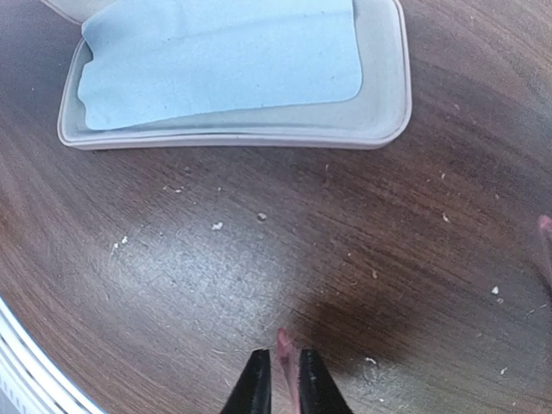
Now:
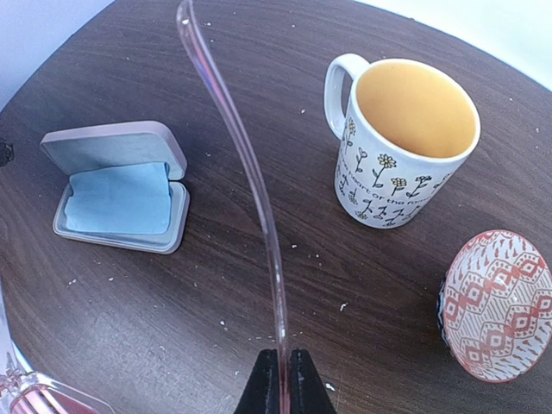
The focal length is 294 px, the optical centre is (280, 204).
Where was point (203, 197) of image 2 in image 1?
[422, 25]
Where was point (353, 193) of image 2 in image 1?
out of view
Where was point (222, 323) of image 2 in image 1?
[494, 291]
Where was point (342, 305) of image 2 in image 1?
out of view
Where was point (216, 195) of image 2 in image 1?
[445, 23]
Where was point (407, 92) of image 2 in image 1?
out of view
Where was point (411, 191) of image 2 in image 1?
out of view
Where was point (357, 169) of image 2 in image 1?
out of view
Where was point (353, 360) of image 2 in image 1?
out of view
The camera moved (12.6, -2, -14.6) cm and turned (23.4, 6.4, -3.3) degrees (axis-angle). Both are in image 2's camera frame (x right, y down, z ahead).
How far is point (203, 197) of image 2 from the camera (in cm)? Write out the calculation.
Match in image 1: (422, 25)
Lens distortion: too large to triangulate
Depth ~ 27.7 cm
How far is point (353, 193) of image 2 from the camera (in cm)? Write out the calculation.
Match in image 1: out of view, so can't triangulate
Depth ~ 22.0 cm
